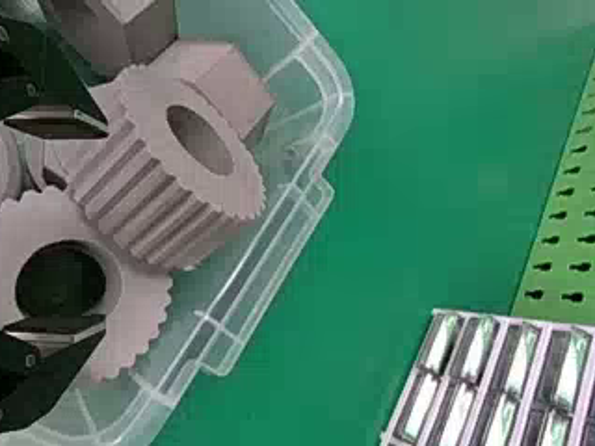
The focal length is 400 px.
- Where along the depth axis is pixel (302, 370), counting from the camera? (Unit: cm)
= 40.1
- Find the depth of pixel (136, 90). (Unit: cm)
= 19.8
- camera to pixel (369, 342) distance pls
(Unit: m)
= 0.453
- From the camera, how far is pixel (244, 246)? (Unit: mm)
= 228
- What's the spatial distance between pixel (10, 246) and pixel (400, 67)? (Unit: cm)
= 48.3
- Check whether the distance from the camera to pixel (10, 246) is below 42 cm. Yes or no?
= yes
